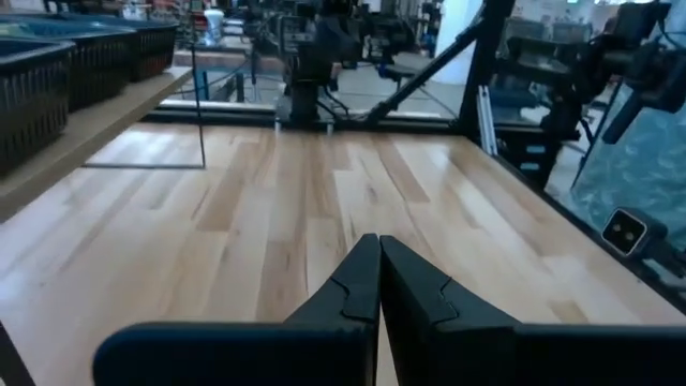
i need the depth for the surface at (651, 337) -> 3.5 cm
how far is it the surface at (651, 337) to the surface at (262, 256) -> 30.5 cm
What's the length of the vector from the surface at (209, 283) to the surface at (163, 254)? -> 5.9 cm
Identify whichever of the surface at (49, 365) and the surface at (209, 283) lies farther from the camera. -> The surface at (209, 283)
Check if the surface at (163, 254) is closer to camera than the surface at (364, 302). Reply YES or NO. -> NO
